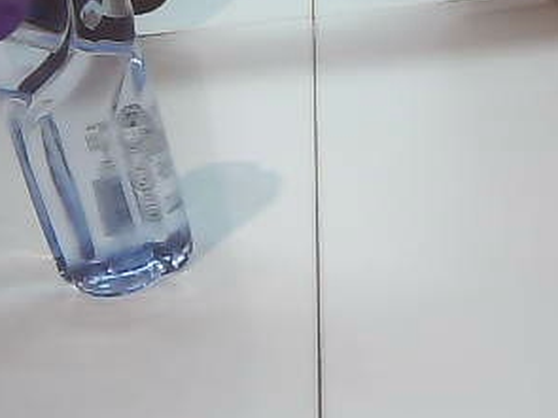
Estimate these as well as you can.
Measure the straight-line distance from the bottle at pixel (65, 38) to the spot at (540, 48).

Measured in 3D, the distance from the bottle at pixel (65, 38) to the spot at (540, 48) is 0.348 meters.

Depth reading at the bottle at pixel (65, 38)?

From the lens, the bottle at pixel (65, 38) is about 0.333 meters away.

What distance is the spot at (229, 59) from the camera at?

Measured from the camera, the spot at (229, 59) is 0.629 meters away.

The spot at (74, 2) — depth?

The spot at (74, 2) is at a depth of 0.329 meters.

